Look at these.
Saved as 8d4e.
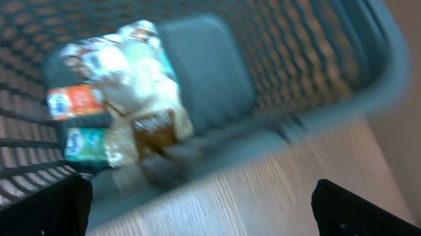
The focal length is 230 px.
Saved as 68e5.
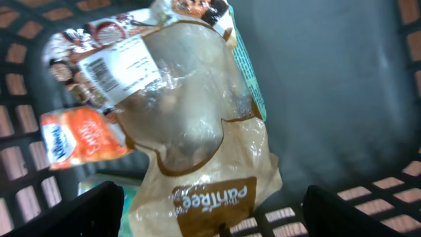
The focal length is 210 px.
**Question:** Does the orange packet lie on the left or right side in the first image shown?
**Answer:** left

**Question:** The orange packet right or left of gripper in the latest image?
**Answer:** left

